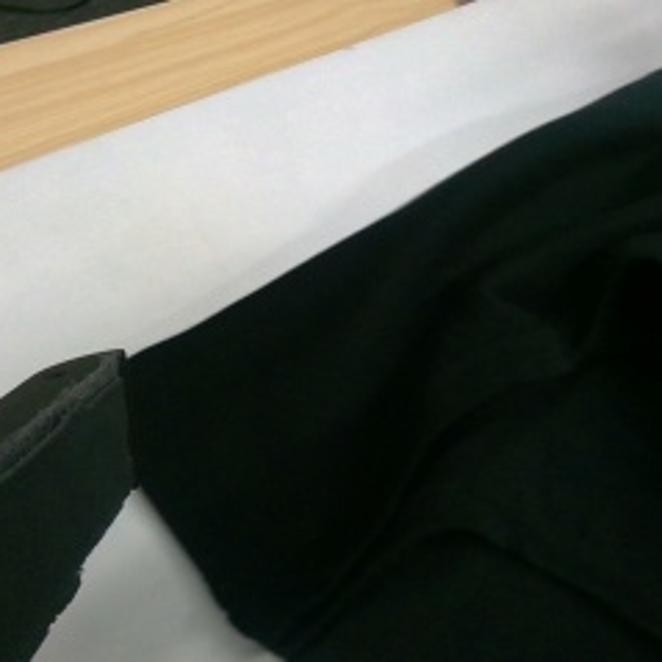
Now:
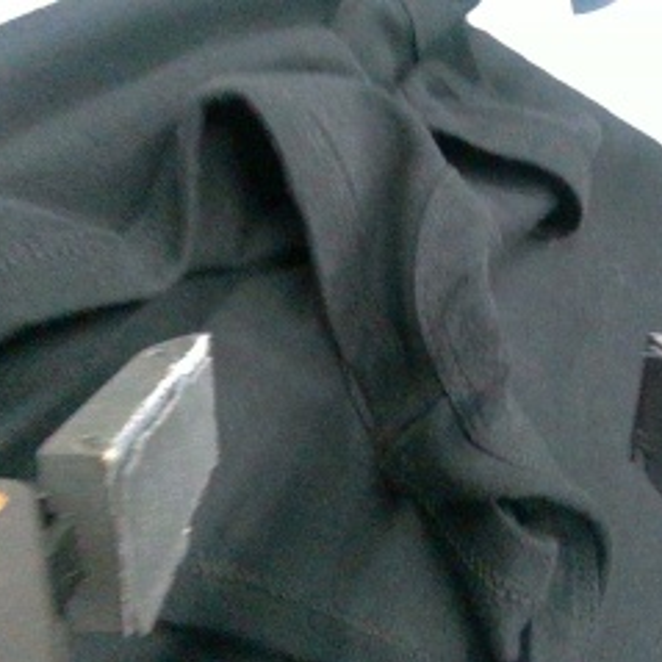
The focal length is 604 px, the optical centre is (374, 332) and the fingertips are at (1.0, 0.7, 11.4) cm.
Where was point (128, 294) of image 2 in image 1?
[555, 369]
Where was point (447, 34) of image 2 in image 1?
out of view
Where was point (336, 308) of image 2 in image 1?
out of view
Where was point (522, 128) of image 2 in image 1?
out of view
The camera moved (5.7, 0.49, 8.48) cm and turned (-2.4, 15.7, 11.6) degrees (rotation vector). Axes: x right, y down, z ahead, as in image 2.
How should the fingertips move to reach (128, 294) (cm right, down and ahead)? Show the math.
Same point in image 1: (555, 369)
Lens distortion: small
Corrected for the turn = (555, 369) rotated by (2.4, -15.7, -11.6) degrees = (386, 323)
Shift in x = 386 − 128 = 258 px
Pixels from centre = 386 − 374 = 12 px
Depth = (focal length × move right − pixels from centre × move ahead) / shift = (604 × 5.7 − 12 × 8.48) / 258 = (3442.8 − 101.76) / 258 = 3341.04 / 258 = 12.9 cm
Right of the camera = (x − centre x) × depth / focal length = (128 − 374) × 12.9 / 604 = -5.3 cm
Down from the camera = (y − centre y) × depth / focal length = (294 − 332) × 12.9 / 604 = -0.8 cm
Offset = (right, down, depth) − fingertips = (-5.3, -0.8, 12.9) − (1.0, 0.7, 11.4) = (-6.3, -1.5, 1.5) cm
If I closed now, would that point be between the fingertips? no
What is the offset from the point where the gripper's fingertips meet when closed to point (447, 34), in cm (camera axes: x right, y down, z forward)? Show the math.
Same point in image 1: out of view, so can't triangulate
Estimated depth ≈ 22.3 cm
Right of the camera = (x − centre x) × depth / focal length = (447 − 374) × 22.3 / 604 = 2.7 cm
Down from the camera = (y − centre y) × depth / focal length = (34 − 332) × 22.3 / 604 = -11.0 cm
Offset = (right, down, depth) − fingertips = (2.7, -11.0, 22.3) − (1.0, 0.7, 11.4) = (1.7, -11.7, 10.9) cm
If I closed now, would that point be between the fingertips? no
